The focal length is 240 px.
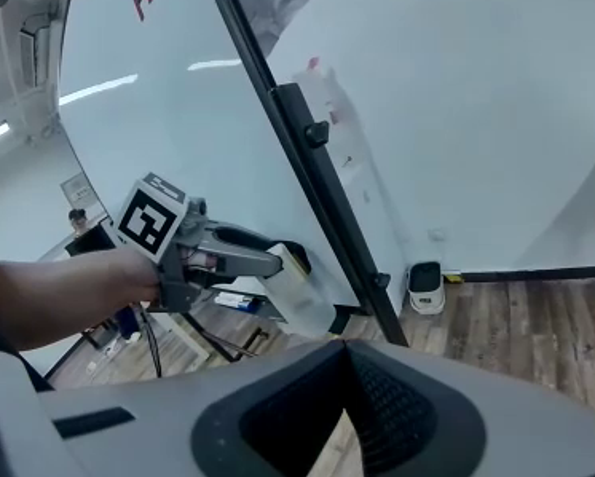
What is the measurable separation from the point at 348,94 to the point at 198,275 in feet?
3.369

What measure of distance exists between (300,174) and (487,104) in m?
0.937

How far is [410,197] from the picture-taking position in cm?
109.3

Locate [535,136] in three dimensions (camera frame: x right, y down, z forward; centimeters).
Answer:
(91.4, -40.0, 61.3)

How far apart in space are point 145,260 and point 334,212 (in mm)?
225

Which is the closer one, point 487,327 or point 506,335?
point 506,335

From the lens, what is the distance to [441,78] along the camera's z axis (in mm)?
717

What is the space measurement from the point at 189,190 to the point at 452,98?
0.974 m

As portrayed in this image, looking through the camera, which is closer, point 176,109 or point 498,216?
point 176,109

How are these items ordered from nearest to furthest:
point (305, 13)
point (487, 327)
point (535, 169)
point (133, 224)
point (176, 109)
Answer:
1. point (133, 224)
2. point (176, 109)
3. point (535, 169)
4. point (305, 13)
5. point (487, 327)

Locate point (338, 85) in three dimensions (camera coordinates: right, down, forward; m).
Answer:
(0.169, -0.697, 0.963)

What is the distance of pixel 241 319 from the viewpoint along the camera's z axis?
201.1cm

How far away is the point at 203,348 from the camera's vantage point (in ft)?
5.988

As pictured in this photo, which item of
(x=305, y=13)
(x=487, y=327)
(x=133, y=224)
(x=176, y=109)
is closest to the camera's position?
(x=133, y=224)

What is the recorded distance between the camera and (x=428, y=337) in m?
1.084

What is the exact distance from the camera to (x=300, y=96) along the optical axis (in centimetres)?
22.5

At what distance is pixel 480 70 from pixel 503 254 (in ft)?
2.954

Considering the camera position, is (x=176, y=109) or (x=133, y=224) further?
(x=176, y=109)

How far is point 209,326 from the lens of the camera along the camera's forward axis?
216.5cm

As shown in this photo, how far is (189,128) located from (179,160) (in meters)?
0.082

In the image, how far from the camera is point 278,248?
31.5 centimetres

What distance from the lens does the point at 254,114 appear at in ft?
0.838

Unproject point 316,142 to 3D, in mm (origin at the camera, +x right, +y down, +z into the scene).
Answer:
(17, -95, 228)
